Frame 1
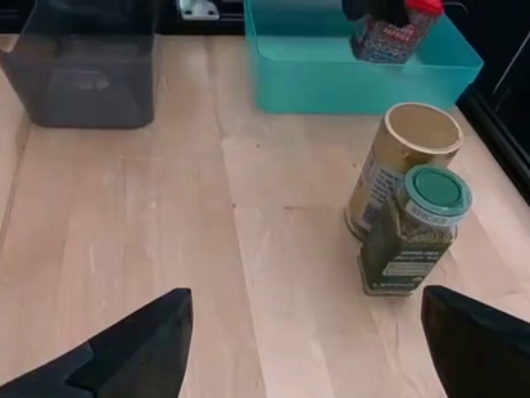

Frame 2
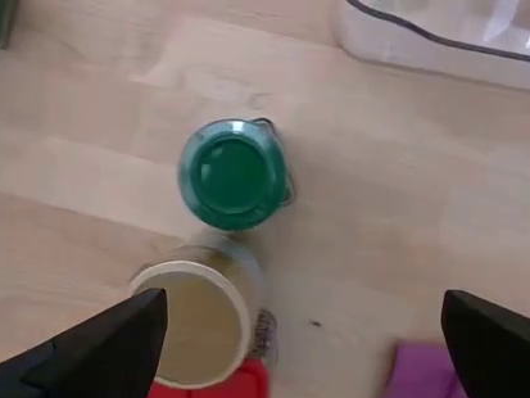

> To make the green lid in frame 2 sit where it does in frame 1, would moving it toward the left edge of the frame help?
no
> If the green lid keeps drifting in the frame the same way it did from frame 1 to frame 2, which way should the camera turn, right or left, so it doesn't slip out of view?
left
